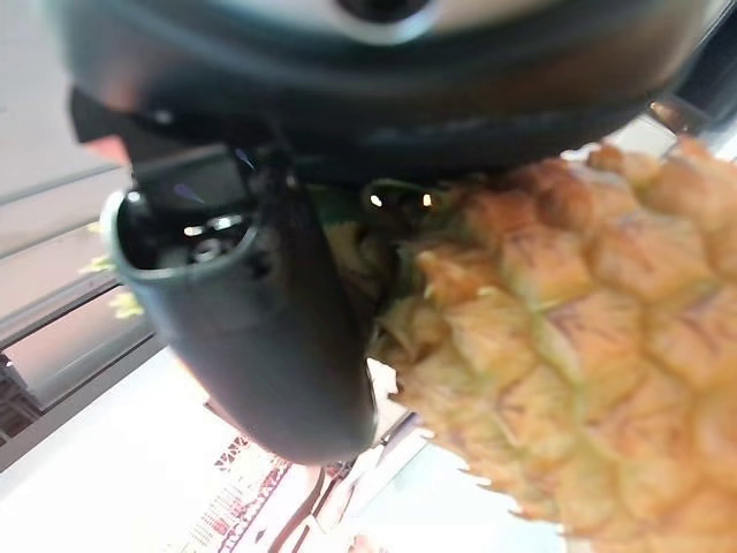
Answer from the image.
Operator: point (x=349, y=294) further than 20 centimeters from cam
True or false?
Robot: false
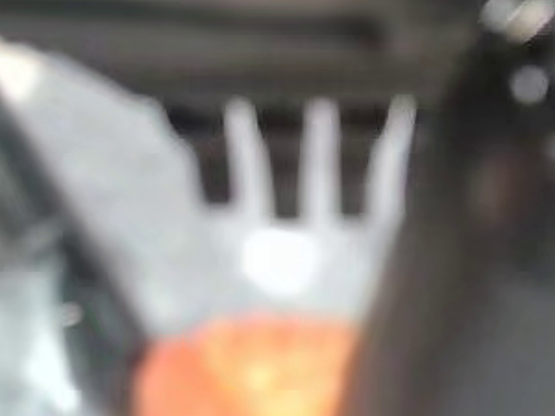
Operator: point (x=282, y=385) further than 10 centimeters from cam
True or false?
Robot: true
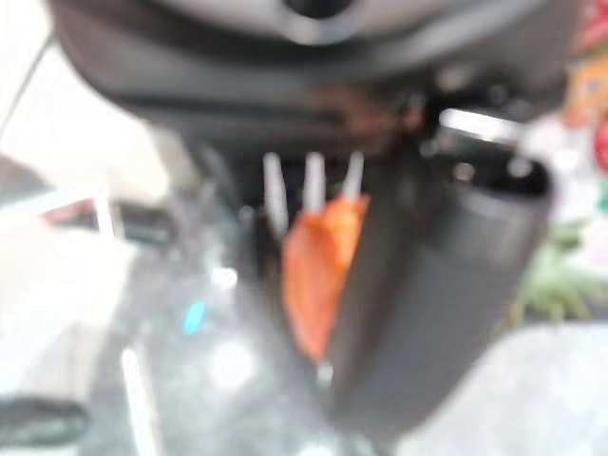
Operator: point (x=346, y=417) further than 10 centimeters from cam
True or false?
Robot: false
